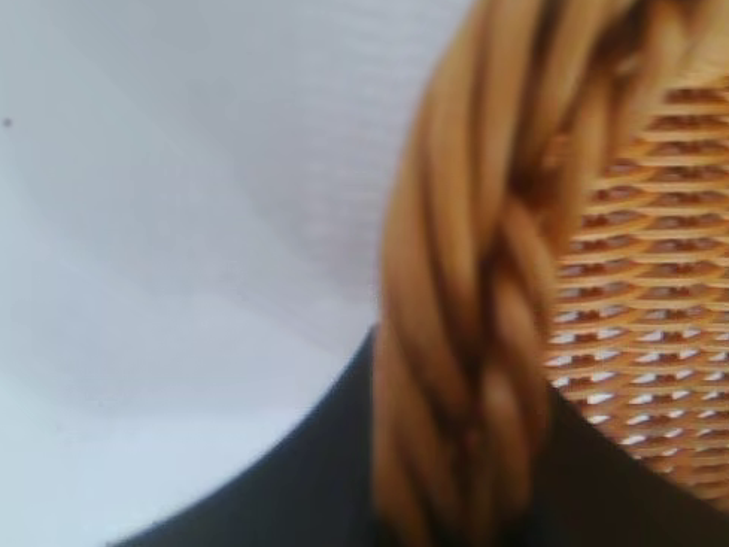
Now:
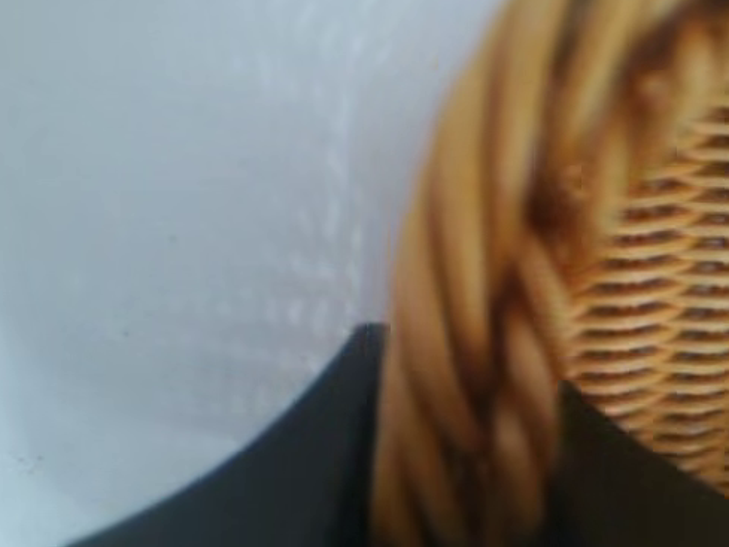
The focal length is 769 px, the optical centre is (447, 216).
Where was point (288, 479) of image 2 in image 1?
on the gripper
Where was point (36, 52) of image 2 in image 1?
[241, 3]
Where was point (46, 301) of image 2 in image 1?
[196, 179]
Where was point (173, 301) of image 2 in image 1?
[281, 200]
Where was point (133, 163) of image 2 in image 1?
[282, 92]
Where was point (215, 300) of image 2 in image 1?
[310, 206]
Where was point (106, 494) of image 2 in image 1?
[193, 341]
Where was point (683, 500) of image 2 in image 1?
on the gripper
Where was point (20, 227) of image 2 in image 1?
[195, 120]
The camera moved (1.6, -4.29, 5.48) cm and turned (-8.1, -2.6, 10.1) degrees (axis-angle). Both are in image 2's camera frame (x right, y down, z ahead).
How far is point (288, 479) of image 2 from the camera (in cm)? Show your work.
Same point in image 1: it moves with the camera, so can't triangulate
Depth by eye ≈ 7.3 cm
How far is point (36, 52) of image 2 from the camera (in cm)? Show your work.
Same point in image 1: (241, 3)
Lens distortion: small
Without the rotation = (241, 3) rotated by (8.1, 2.6, -10.1) degrees = (224, -77)
Shift in x = 224 - 36 = 188 px
Pixels from centre = 224 - 447 = -223 px
Depth = (focal length · move right - pixels from centre · move ahead) / shift = (769 · 1.6 - (-223) · 5.48) / 188 = (1230.4 - (-1222.04)) / 188 = 2452.44 / 188 = 13.0 cm
